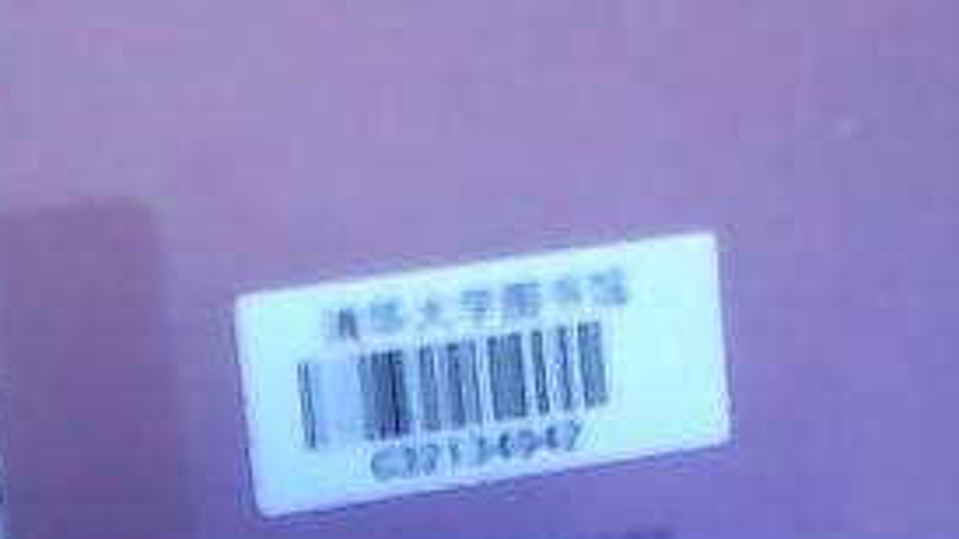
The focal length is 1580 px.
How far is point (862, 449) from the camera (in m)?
0.13
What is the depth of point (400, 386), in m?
0.12
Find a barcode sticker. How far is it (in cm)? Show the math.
Position in the image: (421, 383)
Edges: (247, 406), (722, 339)
Span in the image = √((722 - 247)² + (406 - 339)²) = 480 px
Physical span ≈ 3.8 cm
Distance = focal length · physical span / span in the image = 1580 · 3.8 / 480 = 12.5 cm
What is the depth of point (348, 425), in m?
0.12
